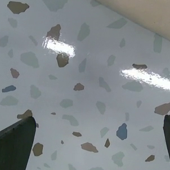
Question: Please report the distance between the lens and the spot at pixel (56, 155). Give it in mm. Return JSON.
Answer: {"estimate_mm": 265}

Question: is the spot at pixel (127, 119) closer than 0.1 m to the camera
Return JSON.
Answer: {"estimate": false}

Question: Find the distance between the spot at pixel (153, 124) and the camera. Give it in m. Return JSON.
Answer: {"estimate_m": 0.228}

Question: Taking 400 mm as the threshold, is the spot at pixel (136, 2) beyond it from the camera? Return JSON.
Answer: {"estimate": false}

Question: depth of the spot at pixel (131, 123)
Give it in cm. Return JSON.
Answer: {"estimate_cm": 23.2}

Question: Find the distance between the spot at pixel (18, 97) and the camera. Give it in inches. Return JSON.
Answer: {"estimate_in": 9.5}

